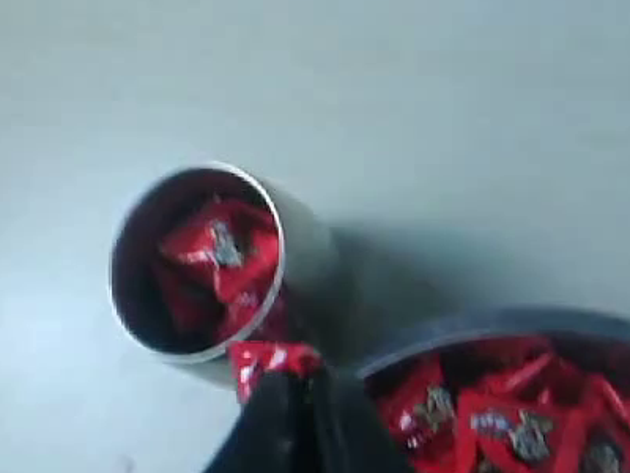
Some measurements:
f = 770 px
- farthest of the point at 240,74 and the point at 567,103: The point at 240,74
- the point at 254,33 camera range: 14.4 inches
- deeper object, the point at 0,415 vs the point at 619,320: The point at 0,415
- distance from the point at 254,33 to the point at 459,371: 7.4 inches
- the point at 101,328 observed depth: 14.0 inches
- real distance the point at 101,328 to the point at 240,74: 5.3 inches
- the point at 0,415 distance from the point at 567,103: 11.3 inches
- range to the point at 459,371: 10.7 inches
